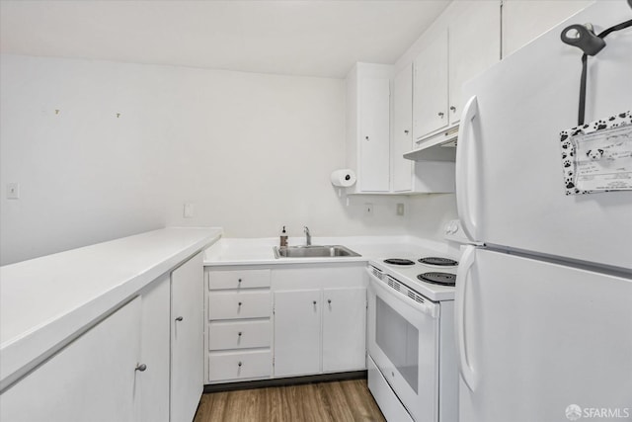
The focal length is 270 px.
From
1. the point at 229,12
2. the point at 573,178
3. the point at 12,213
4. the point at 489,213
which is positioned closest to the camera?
the point at 573,178

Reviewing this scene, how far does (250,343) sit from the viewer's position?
6.19 ft

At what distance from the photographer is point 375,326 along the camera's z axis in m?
1.86

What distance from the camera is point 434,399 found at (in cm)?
116

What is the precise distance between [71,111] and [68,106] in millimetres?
46

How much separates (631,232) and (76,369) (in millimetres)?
1077

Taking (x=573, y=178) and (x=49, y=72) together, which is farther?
(x=49, y=72)

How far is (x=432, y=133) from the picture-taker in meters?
1.73

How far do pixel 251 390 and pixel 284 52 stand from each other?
2.50 m

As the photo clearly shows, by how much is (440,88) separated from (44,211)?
3.10 meters

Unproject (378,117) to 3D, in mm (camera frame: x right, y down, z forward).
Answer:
(532, -797, 2332)

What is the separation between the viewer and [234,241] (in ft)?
7.97

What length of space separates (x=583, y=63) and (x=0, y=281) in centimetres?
138

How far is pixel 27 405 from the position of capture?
44 centimetres

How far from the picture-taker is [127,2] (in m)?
1.61

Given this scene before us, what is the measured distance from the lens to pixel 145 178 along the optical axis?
2350mm

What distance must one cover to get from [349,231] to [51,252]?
8.20 feet

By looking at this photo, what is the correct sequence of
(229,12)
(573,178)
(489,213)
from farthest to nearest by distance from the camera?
(229,12)
(489,213)
(573,178)

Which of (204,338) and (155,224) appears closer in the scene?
(204,338)

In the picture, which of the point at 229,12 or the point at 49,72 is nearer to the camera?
the point at 229,12

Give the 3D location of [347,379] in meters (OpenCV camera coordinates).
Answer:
(0.23, 1.24, 2.03)

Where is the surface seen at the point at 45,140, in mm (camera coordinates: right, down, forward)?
(-2188, -568, 2225)

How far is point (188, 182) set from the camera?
94.3 inches
